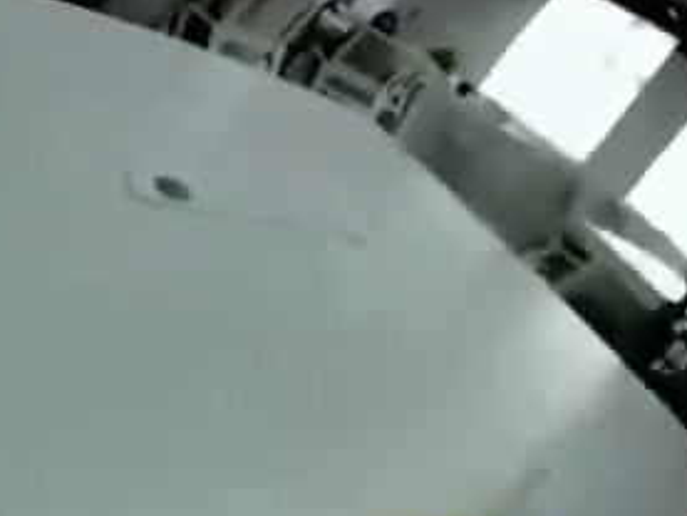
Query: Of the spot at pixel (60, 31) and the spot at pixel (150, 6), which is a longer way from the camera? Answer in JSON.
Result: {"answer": "spot at pixel (150, 6)"}
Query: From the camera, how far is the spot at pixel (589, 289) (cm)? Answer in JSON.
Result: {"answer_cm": 212.1}
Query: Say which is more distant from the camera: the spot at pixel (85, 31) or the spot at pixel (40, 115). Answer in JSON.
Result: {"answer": "spot at pixel (85, 31)"}
